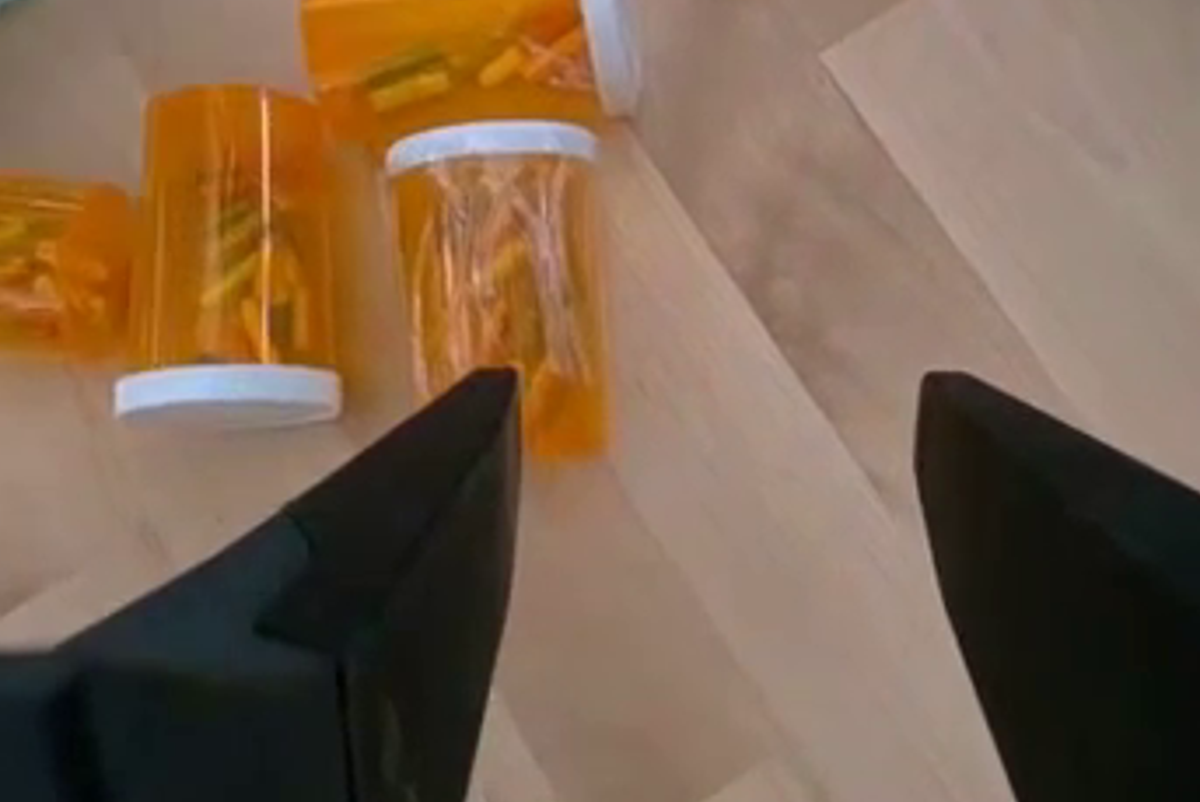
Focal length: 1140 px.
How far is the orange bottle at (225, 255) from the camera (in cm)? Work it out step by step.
Actual span ≈ 3.9 cm
Edge pixels: (138, 255), (330, 255)
Span in pixels = 330 − 138 = 192 px
Distance = focal length × actual span ÷ span in pixels = 1140 × 3.9 ÷ 192 = 23.2 cm
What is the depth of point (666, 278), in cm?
26.0
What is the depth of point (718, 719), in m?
0.240
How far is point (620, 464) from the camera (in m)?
0.251
